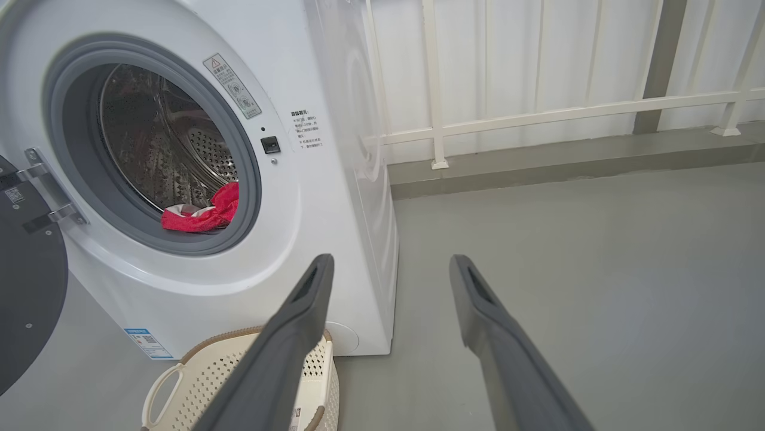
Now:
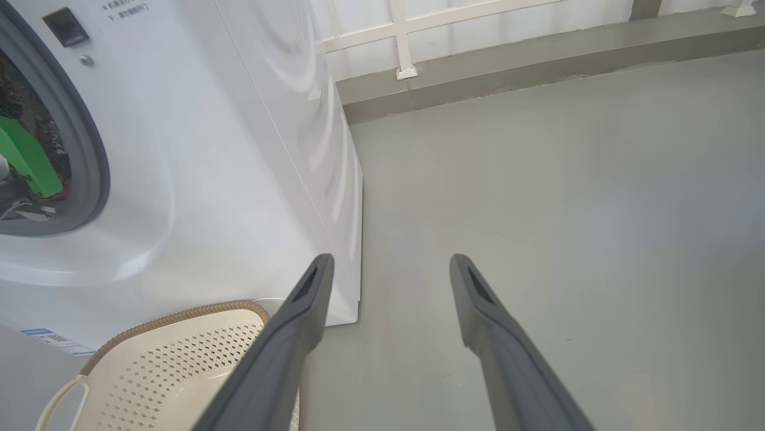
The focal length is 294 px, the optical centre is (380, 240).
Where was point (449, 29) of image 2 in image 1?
[476, 134]
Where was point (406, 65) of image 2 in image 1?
[440, 159]
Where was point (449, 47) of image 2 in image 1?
[476, 147]
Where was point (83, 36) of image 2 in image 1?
[278, 150]
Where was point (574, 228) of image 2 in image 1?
[574, 299]
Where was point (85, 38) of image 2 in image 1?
[278, 151]
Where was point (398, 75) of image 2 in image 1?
[433, 166]
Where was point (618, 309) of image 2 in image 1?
[607, 366]
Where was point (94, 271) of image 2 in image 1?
[210, 286]
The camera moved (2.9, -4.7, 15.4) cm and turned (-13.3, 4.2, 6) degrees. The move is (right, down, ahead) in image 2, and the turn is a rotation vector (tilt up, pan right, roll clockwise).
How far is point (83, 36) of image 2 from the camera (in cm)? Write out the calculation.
Same point in image 1: (278, 150)
Lens distortion: too large to triangulate
Depth by eye ≈ 19.9 cm
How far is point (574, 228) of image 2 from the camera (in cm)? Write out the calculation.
Same point in image 1: (574, 299)
Lens distortion: small
With the camera's turn undone = (574, 299) rotated by (13.3, -4.2, -6) degrees = (544, 211)
Disparity in x = 544 − 574 = -30 px
Pixels from centre = 544 − 380 = 164 px
Depth = (focal length × move right − pixels from centre × move ahead) ÷ disparity = (294 × 2.9 − 164 × 15.4) ÷ (-30) = (852.6 − 2525.6) ÷ (-30) = -1673 ÷ (-30) = 55.8 cm
